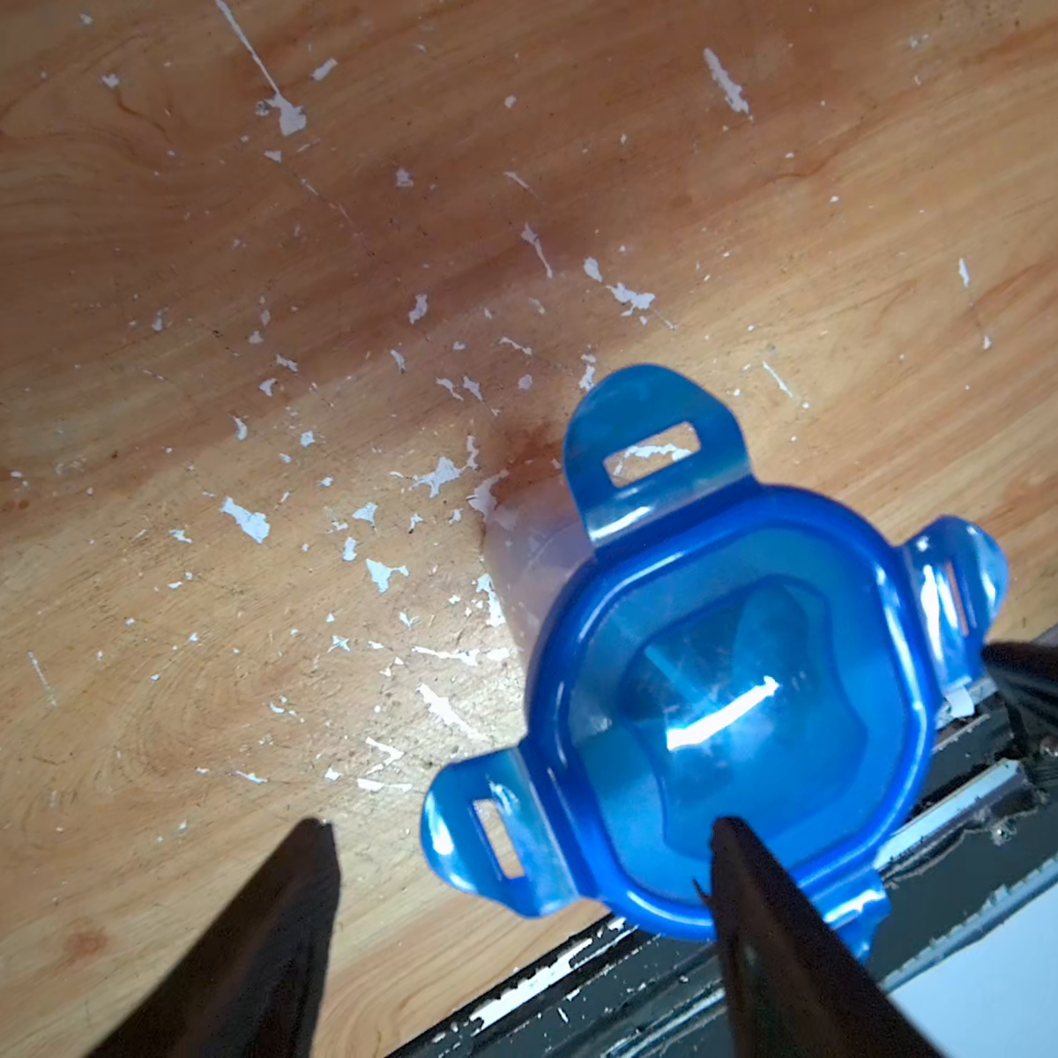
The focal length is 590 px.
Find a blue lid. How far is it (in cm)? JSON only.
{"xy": [781, 729], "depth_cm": 11.4}
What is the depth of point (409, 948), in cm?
26.5
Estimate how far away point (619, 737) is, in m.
0.109
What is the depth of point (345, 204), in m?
0.223
